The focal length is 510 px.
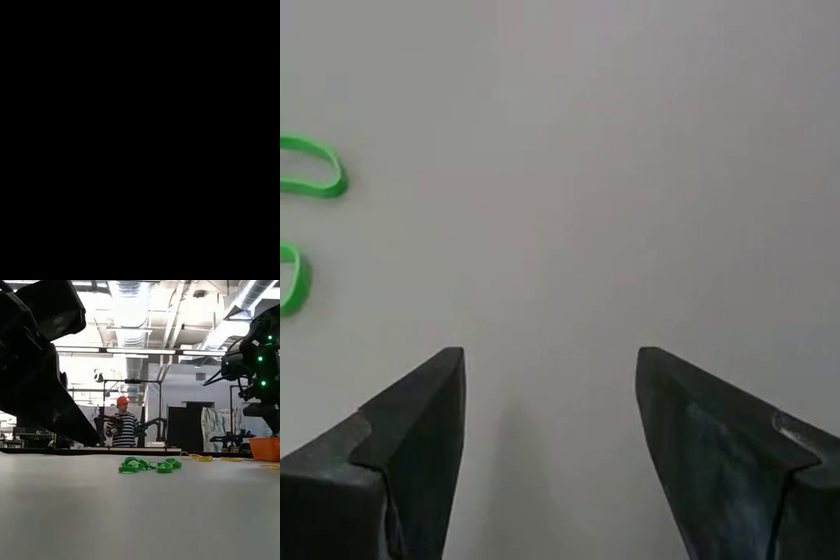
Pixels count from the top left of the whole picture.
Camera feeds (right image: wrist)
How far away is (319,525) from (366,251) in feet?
0.419

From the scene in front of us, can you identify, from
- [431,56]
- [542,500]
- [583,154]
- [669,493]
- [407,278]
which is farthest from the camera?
[431,56]

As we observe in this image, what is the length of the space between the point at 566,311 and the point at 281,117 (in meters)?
0.135

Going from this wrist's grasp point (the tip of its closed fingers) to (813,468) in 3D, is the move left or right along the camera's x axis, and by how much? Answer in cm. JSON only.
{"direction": "right", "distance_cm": 3.1}

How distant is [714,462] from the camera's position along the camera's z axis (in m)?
0.076

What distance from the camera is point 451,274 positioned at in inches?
6.11

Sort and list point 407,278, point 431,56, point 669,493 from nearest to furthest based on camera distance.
1. point 669,493
2. point 407,278
3. point 431,56

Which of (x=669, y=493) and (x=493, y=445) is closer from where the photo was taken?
(x=669, y=493)

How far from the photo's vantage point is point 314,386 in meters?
0.135

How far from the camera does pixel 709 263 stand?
163 mm

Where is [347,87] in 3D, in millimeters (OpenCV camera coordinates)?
(-85, -77, 193)

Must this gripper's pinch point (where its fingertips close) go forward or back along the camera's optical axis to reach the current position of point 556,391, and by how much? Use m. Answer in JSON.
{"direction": "forward", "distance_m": 0.030}

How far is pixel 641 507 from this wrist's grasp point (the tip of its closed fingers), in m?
0.046

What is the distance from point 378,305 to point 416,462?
0.295ft

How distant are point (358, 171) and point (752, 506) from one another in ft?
0.518

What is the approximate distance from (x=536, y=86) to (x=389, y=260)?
0.093 metres

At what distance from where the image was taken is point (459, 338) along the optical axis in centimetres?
14.5

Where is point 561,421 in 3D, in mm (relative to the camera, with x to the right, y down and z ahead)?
(0, 38, 136)

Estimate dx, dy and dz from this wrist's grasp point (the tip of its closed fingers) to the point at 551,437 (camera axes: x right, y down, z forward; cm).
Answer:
(0.0, 2.1, 2.3)

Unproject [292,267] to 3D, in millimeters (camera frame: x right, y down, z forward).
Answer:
(-86, -4, 153)

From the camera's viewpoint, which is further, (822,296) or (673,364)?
(822,296)

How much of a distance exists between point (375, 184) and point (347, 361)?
65 millimetres

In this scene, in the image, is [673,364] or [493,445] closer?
[673,364]

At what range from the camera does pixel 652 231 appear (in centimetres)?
16.8

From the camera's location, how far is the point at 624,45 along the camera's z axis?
0.212 metres

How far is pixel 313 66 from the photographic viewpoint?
199 millimetres

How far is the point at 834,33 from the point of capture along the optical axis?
0.221 meters
